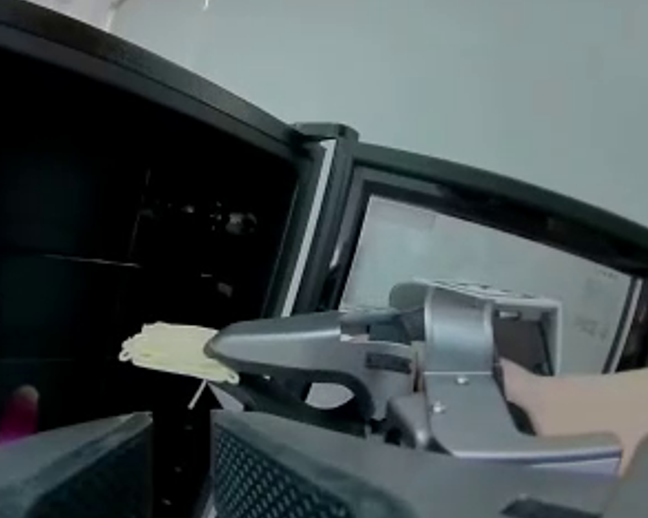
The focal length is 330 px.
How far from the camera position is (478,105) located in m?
0.706

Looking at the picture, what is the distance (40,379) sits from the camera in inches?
14.68

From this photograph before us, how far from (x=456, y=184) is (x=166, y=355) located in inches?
11.05

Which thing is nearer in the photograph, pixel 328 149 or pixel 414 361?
pixel 414 361

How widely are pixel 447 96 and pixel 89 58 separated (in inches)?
29.92

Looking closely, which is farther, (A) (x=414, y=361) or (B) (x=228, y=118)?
(B) (x=228, y=118)

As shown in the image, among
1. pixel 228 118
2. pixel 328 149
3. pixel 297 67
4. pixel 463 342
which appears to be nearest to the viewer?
pixel 463 342

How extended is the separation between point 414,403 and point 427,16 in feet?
3.011

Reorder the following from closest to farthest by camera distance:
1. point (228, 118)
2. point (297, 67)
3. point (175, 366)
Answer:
point (175, 366)
point (228, 118)
point (297, 67)

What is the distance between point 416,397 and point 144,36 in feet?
7.624

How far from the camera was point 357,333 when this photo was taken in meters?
0.173

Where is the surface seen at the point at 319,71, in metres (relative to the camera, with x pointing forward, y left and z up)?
(0.923, -0.017, 0.535)

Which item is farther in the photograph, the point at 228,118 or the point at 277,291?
the point at 277,291

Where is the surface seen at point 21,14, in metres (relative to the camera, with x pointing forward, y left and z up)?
(0.107, 0.154, 0.145)

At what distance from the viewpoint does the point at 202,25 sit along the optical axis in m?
1.270

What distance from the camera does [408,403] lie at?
5.64 inches

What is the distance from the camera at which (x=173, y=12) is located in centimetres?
143.1

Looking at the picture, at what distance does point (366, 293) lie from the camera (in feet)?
1.175

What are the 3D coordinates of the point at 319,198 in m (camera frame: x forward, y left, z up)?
(0.343, 0.003, 0.061)

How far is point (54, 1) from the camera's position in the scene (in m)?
2.162

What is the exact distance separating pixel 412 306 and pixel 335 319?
0.042 m

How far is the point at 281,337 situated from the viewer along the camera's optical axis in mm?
173

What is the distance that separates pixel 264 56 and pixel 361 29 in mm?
369
